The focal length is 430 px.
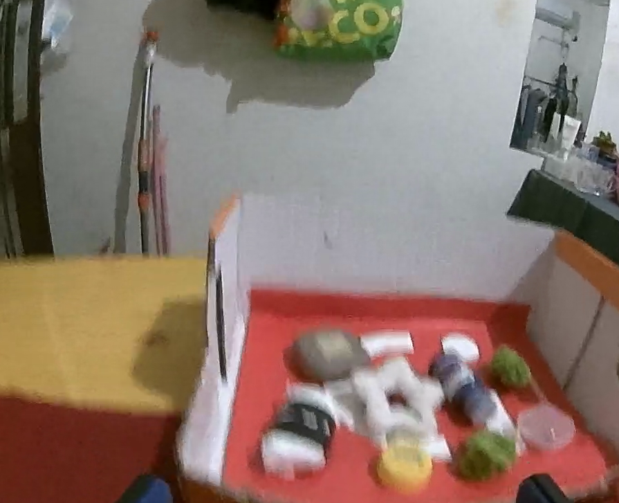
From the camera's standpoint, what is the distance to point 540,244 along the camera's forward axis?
0.332m

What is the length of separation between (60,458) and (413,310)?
0.964ft

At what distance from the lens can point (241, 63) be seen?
1142 millimetres

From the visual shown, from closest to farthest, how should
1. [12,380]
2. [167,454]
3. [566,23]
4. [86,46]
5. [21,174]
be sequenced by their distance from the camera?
[167,454], [12,380], [21,174], [86,46], [566,23]

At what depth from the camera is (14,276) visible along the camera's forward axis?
0.426 m

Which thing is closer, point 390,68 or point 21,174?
point 21,174

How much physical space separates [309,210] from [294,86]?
964mm

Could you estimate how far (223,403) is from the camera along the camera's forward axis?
0.257 m

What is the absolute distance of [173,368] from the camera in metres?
0.294

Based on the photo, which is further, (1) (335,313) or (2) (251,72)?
(2) (251,72)

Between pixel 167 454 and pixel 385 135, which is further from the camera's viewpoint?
pixel 385 135

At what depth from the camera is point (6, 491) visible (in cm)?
17.1

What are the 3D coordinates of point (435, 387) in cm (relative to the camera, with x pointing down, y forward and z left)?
(8.6, 25.7, -8.2)

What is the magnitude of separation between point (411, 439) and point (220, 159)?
3.761ft

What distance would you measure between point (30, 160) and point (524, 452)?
87.3 cm

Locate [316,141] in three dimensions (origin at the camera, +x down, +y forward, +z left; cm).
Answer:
(-33.1, 124.0, -1.6)

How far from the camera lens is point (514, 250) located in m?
0.336

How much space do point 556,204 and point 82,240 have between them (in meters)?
1.520

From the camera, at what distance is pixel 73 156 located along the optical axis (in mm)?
1216

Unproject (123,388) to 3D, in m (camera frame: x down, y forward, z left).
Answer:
(0.090, 0.268, 0.134)

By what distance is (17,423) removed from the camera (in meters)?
0.221

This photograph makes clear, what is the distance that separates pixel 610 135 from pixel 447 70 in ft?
2.058

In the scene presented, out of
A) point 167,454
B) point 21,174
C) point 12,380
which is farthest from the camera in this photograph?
point 21,174
